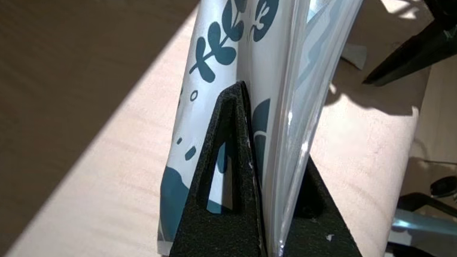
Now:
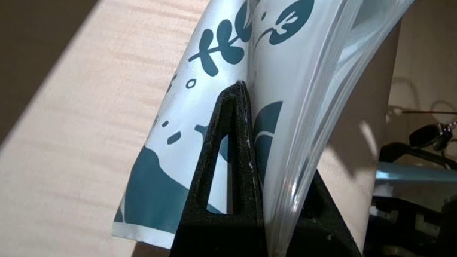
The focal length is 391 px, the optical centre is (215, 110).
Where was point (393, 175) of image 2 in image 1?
[412, 224]
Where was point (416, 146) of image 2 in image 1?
[436, 195]
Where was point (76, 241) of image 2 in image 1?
[146, 224]
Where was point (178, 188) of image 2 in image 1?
hidden
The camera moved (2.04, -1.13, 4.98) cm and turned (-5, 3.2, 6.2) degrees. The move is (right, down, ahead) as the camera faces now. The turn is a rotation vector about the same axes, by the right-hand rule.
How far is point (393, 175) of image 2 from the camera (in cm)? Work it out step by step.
Match in image 1: (412, 224)
Lens distortion: small
Corrected for the turn = (412, 224) rotated by (5, -3.2, -6.2) degrees = (391, 166)
Parallax in y = 166 − 175 = -9 px, too small to triangulate
Estimated depth ≈ 77.1 cm
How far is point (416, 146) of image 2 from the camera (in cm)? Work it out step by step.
Match in image 1: (436, 195)
Lens distortion: small
Corrected for the turn = (436, 195) rotated by (5, -3.2, -6.2) degrees = (411, 136)
Parallax in y = 136 − 146 = -10 px
Pixels from centre = 136 − 110 = 26 px
Depth = (focal length × move down − pixels from centre × move ahead) / parallax = (391 × (-1.13) − 26 × 4.98) / (-10) = (-441.83 − 129.48) / (-10) = -571.31 / (-10) = 57.1 cm
